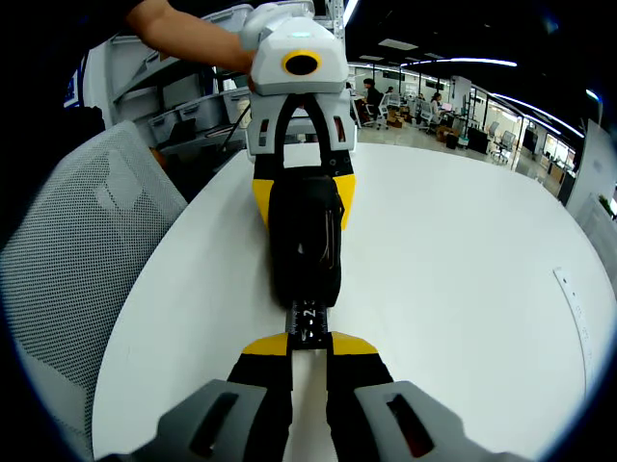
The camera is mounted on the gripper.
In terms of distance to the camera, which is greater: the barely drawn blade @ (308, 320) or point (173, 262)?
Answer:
point (173, 262)
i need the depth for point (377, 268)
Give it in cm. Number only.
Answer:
18.0
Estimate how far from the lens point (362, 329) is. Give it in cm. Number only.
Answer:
13.7
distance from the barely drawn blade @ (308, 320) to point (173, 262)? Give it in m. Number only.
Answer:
0.174
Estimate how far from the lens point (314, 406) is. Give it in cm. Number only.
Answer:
9.6
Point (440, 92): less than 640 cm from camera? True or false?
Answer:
True
